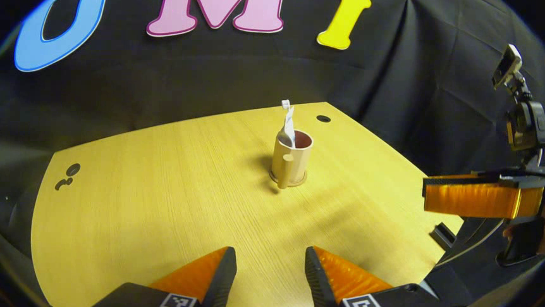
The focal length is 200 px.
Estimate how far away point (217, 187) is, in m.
0.410
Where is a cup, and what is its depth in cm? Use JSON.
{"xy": [288, 171], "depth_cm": 36.1}
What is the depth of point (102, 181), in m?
0.351
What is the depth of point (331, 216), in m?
0.388
